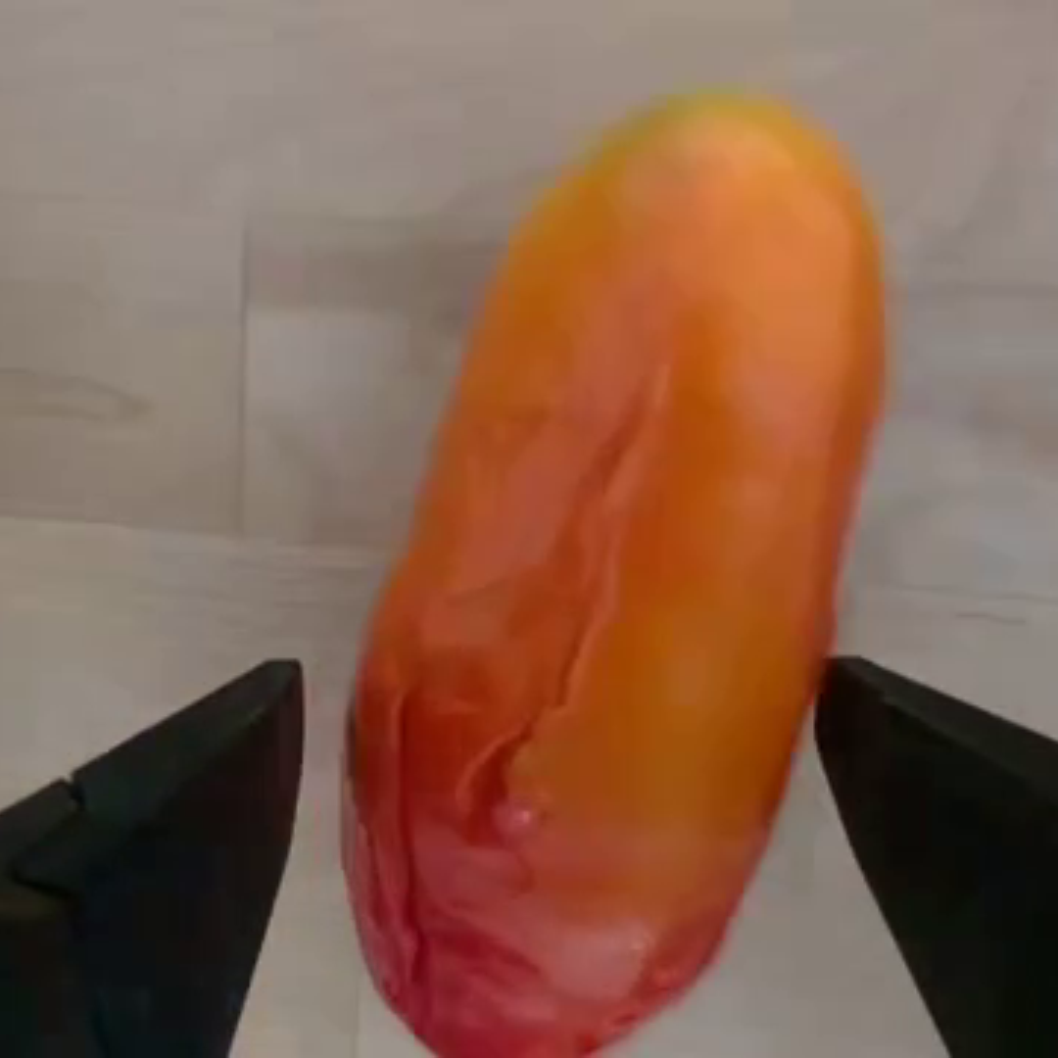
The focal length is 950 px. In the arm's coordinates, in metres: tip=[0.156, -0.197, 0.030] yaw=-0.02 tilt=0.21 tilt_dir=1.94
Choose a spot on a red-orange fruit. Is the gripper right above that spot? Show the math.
Red-orange fruit: at (624, 559)
Spot straight below the gripper: (557, 694)
Error right in the image ~ 0.006 m
Error up in the image ~ 0.018 m
Image right, in the arm's axes = (cos(yaw), sin(yaw)) = (cos(-0.02), sin(-0.02)) = (1.000, -0.020)
Image up, in the arm's axes = (-sin(yaw), cos(yaw)) = (0.020, 1.000)
Move = error right * image right + error up * image up = 0.006 * (1.000, -0.020) + 0.018 * (0.020, 1.000) = (0.006, 0.018) m
New position = tip + move = (0.156, -0.197) + (0.006, 0.018) = (0.162, -0.179) m
Distance to move = sqrt(0.006**2 + 0.018**2) = 0.019 m
Lined up (within 0.02 m)? 0.019 < 0.02, so yes
